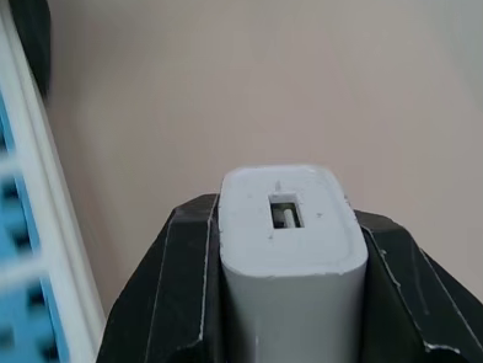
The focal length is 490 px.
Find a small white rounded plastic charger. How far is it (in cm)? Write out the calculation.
Pixel: (293, 281)
Edge pixels: (227, 306), (361, 304)
Apparent size = sqrt((361 - 227)^2 + (306 - 304)^2) = 134 px
Physical size: about 2.0 cm
Distance = focal length * physical size / apparent size = 490 * 2.0 / 134 = 7.3 cm
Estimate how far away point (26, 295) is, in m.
0.174
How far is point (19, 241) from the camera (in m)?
0.182
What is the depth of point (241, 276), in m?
0.069
